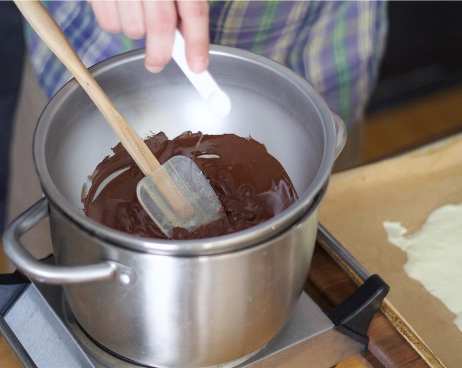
> Please tell me the depth of the spatula head at (178, 195) as seen from the camera. [cm] Digits only.
72.7
> The pot handle at (51, 270) is how far from the camera? [cm] Digits only.
61.3
> Check: the pot rim at (197, 244) nearer than 30 centimeters to camera? Write 1 for yes and 0 for no.
0
> Which is farther from the spot the photo was taken from, pixel (266, 5) or pixel (52, 119)?
pixel (266, 5)
> Give the depth of pixel (276, 75) relative to the camera. [cm] Digits only.
75.7
> Quick one: depth of pixel (297, 249)? [cm] Digits only.
66.7
